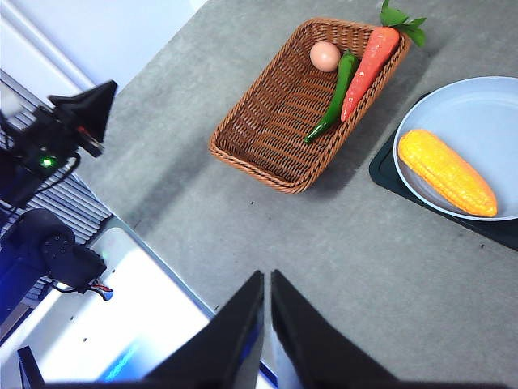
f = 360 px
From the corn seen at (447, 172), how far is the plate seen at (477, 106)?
5.1 in.
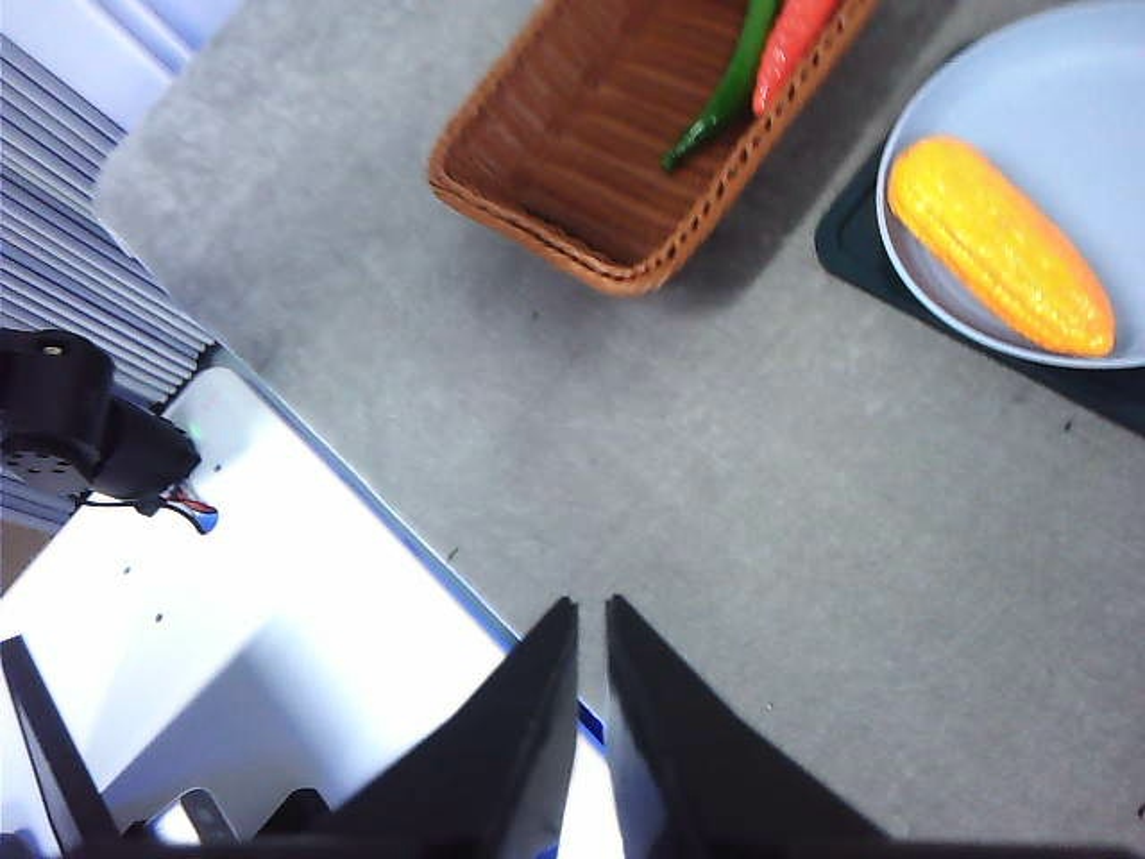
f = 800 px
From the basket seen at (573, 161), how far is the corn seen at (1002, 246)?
10.8 in.
